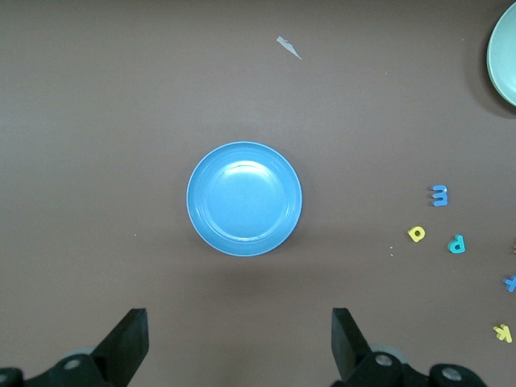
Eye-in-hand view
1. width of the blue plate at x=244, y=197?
about 197 mm
